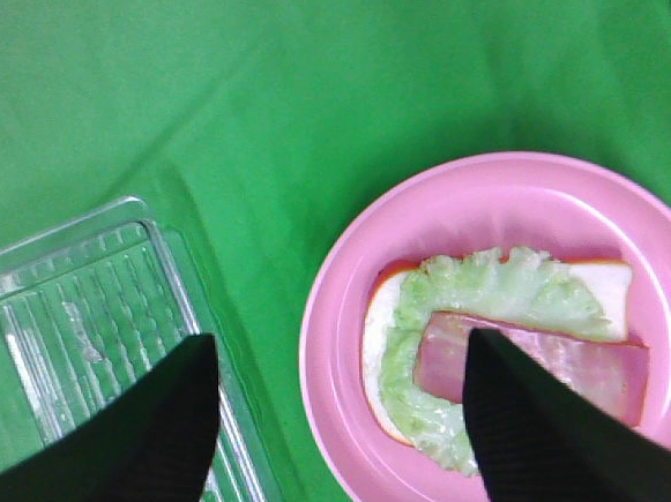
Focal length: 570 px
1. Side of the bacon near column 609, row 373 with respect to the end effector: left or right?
right
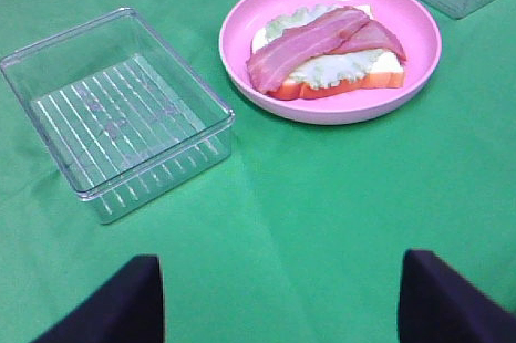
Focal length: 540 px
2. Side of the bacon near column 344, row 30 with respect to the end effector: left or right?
right
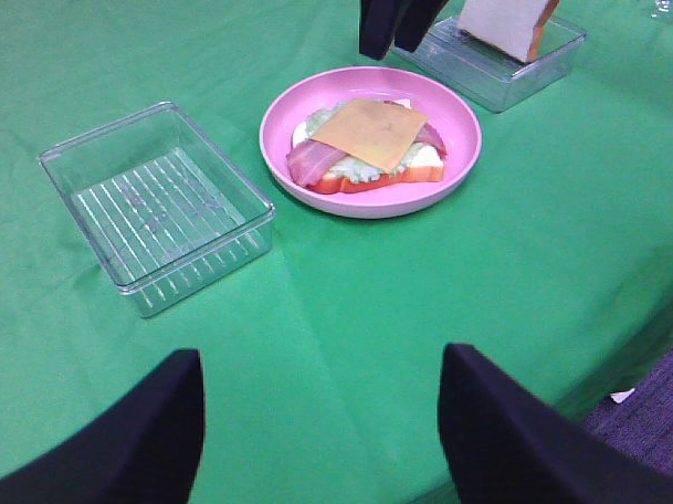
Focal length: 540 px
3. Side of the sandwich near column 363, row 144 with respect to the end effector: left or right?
right
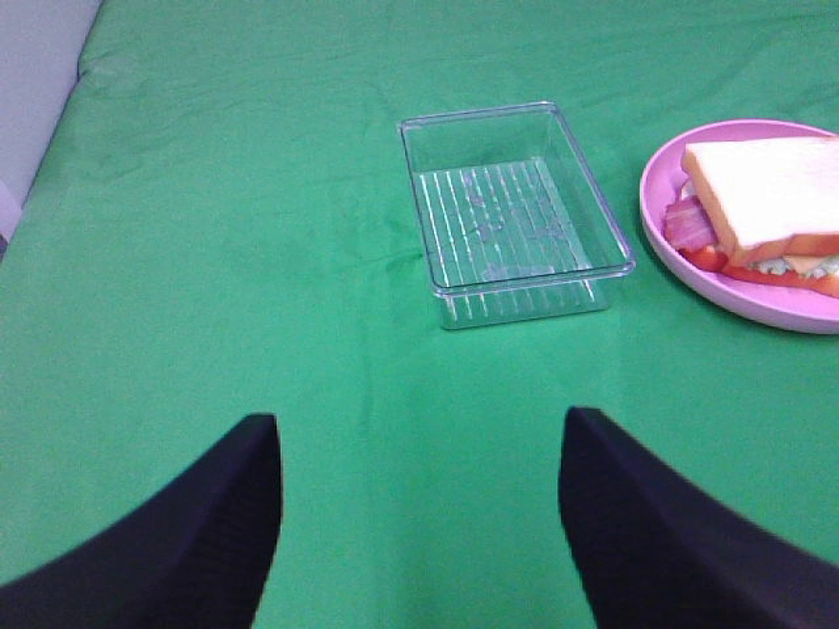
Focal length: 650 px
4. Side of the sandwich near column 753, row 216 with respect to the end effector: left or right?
right
